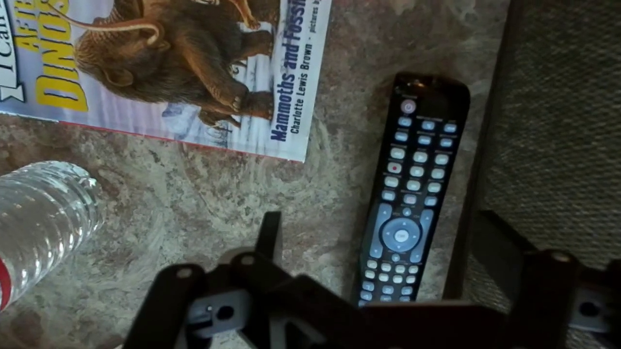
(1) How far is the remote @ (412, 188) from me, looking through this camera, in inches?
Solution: About 9.1 inches.
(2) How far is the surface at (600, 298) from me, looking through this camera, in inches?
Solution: About 4.4 inches.
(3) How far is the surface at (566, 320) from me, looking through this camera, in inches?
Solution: About 3.2 inches.
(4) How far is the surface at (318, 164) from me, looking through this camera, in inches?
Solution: About 10.0 inches.
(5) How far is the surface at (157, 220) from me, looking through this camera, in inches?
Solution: About 10.7 inches.
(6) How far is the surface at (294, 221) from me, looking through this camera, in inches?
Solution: About 10.7 inches.
